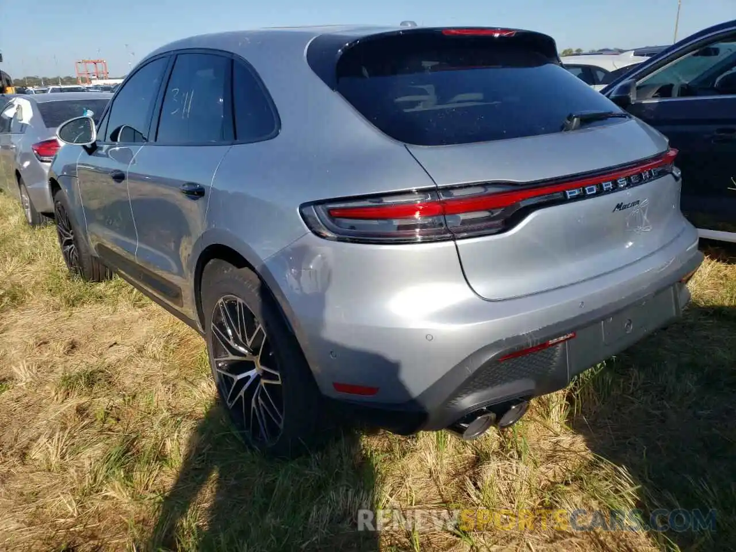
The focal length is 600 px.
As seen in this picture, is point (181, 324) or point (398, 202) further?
point (181, 324)

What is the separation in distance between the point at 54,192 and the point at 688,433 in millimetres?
4466

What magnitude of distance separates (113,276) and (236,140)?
2688 millimetres

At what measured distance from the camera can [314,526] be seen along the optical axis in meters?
2.06

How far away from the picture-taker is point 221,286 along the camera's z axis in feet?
7.68

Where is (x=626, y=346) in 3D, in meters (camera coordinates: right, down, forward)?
(0.88, 0.24, 2.07)

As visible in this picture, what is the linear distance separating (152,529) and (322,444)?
663mm

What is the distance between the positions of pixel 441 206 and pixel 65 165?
336 centimetres

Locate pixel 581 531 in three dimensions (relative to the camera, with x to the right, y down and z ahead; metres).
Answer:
(0.70, 0.84, 1.98)

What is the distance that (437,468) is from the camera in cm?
229

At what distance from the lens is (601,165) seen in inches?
77.6

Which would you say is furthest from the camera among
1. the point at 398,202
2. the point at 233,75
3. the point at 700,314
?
the point at 700,314

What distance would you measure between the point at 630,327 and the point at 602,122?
767mm

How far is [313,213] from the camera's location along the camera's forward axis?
1.82m

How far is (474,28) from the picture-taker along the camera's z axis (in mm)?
2273

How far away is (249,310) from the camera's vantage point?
226 cm

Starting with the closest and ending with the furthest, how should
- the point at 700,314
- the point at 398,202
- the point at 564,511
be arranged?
the point at 398,202 → the point at 564,511 → the point at 700,314

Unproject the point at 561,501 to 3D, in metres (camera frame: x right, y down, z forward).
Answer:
(0.66, 0.77, 2.07)

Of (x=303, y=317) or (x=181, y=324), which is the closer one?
(x=303, y=317)

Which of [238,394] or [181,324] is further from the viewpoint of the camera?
[181,324]

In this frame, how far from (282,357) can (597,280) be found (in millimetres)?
1067

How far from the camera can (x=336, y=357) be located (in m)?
1.84

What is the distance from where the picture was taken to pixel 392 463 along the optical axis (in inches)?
91.4
